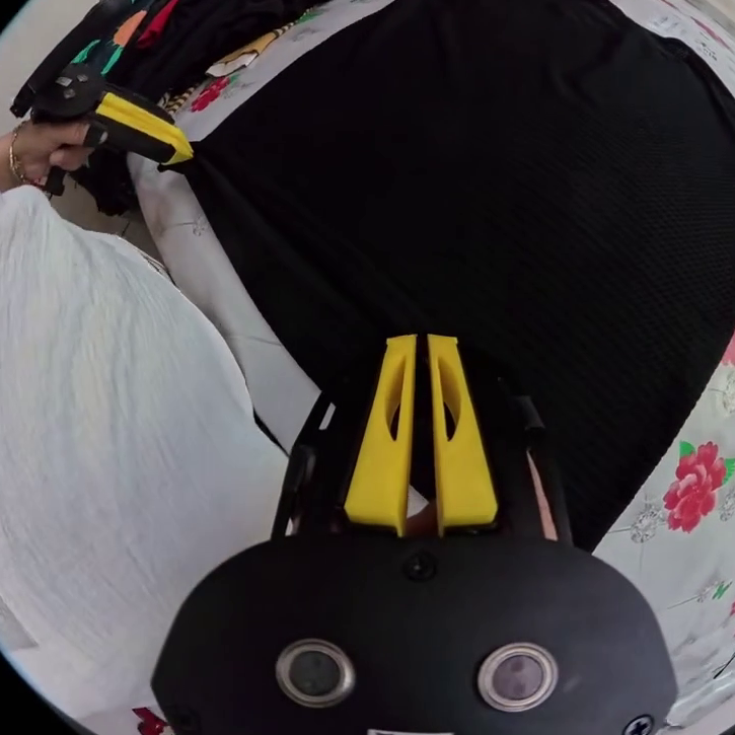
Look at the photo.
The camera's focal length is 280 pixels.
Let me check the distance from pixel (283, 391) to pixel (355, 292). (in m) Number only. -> 0.114
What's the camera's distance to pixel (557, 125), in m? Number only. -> 0.179
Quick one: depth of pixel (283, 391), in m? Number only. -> 0.264
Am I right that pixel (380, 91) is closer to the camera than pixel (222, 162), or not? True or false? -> True.
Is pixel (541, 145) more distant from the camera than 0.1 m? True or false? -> True.
